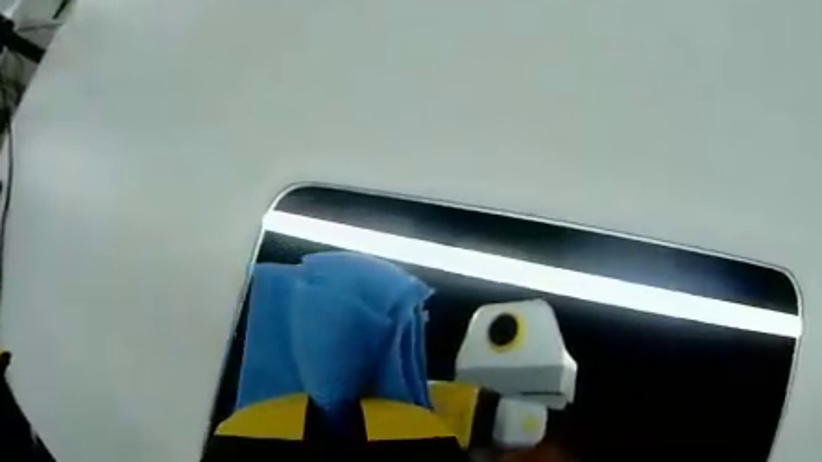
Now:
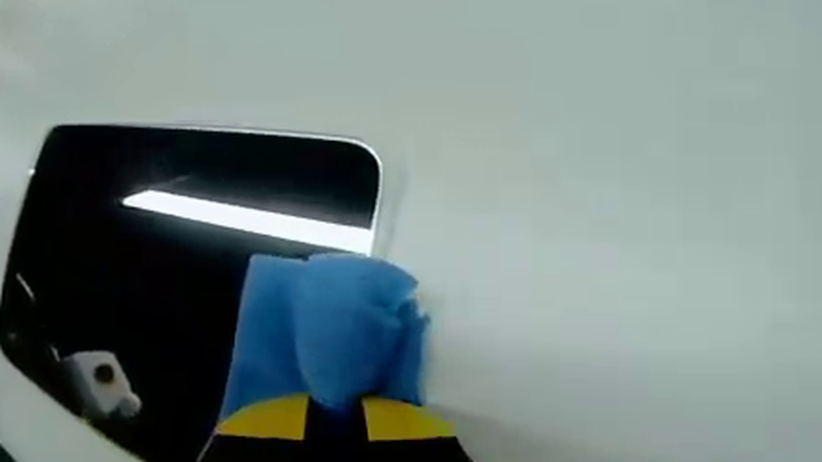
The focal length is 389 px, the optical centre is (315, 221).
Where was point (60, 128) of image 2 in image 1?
[305, 185]
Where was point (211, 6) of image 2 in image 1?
[544, 31]
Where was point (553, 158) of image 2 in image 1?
out of view
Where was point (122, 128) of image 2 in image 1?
[471, 209]
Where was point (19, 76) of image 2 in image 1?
[169, 89]
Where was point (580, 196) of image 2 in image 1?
out of view
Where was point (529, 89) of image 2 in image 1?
out of view
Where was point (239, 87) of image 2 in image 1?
[643, 171]
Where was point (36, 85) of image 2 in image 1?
[211, 105]
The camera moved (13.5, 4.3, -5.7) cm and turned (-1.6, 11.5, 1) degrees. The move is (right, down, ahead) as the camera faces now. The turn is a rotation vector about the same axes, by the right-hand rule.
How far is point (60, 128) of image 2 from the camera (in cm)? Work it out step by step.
Match in image 1: (305, 185)
Lens distortion: too large to triangulate
Depth by eye ~ 21.5 cm
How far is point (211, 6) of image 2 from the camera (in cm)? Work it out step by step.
Match in image 1: (544, 31)
Lens distortion: too large to triangulate
Depth by eye ~ 20.7 cm
